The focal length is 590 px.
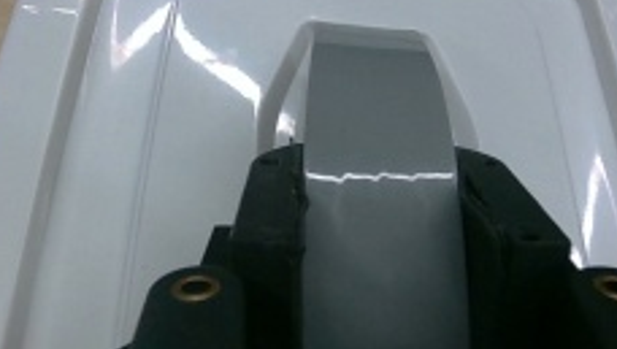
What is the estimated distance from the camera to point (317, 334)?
88 mm

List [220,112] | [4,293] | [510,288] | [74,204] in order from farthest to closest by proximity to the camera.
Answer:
[220,112] > [74,204] > [4,293] > [510,288]

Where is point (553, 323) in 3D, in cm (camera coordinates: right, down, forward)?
(3.3, 2.0, 7.8)

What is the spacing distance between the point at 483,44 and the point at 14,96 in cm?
12.9

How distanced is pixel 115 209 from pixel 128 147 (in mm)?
18

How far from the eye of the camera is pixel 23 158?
0.410ft

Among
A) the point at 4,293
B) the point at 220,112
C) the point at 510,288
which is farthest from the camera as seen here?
the point at 220,112

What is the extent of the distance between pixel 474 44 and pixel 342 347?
0.12 m

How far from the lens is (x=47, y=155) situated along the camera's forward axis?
127 millimetres

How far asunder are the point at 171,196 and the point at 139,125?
0.02 m

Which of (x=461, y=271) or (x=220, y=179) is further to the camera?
(x=220, y=179)

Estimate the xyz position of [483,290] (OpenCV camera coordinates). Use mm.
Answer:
(25, 17, 85)

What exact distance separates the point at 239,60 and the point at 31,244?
73 mm

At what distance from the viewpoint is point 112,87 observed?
151 millimetres

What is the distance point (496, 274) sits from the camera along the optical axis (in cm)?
8.1

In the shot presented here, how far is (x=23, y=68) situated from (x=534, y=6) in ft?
0.49

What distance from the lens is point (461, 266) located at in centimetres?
9.2

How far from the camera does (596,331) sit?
6.5 cm

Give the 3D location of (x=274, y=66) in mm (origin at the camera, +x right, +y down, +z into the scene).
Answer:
(-9, -30, 161)

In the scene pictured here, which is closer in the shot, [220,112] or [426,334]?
[426,334]

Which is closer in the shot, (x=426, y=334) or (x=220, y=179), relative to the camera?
(x=426, y=334)

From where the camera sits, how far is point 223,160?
14.5cm

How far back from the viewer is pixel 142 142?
14.5cm
